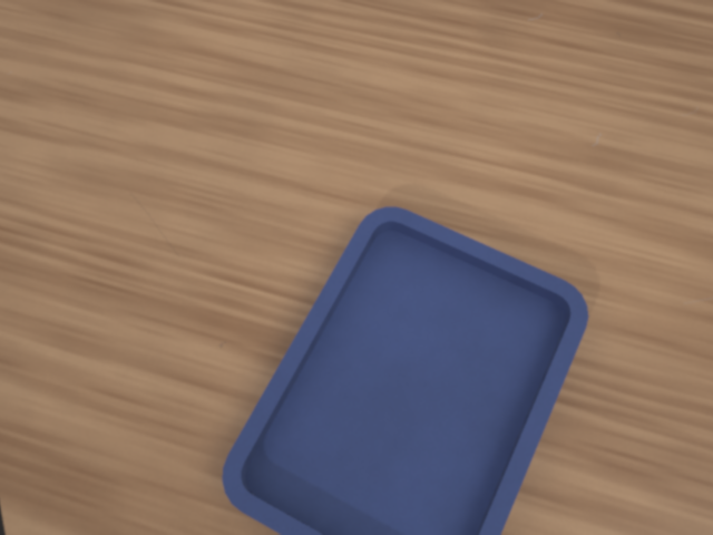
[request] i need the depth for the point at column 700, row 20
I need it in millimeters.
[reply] That's 272 millimeters.
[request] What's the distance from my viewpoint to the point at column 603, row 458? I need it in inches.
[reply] Approximately 8.3 inches.
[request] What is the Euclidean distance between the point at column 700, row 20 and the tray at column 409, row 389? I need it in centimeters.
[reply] Close to 19.2 centimeters.
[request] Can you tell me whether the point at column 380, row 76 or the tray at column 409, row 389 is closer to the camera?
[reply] The tray at column 409, row 389 is the nearer one.
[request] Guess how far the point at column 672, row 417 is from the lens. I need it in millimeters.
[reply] Depth: 214 millimeters.
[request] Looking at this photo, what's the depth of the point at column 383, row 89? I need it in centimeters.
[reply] Estimated at 26.4 centimeters.
